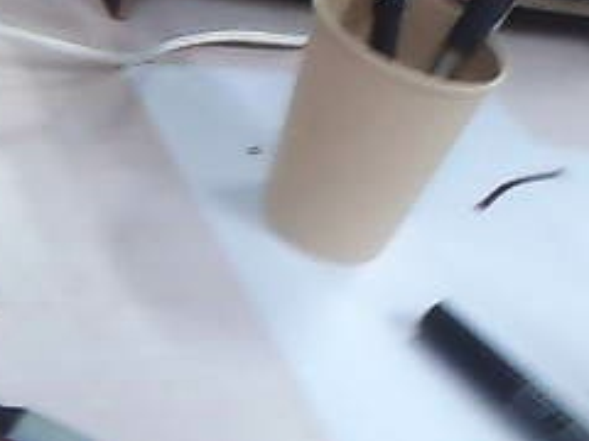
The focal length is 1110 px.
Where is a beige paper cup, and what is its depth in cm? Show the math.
Position in the image: (376, 126)
Edges: (293, 102), (455, 141)
Span in the image = √((455 - 293)² + (141 - 102)²) = 167 px
Actual span ≈ 6.0 cm
Depth = focal length × actual span / span in the image = 1110 × 6.0 / 167 = 39.9 cm
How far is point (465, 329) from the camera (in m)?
0.404
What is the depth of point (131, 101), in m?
0.459
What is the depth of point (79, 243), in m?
0.379
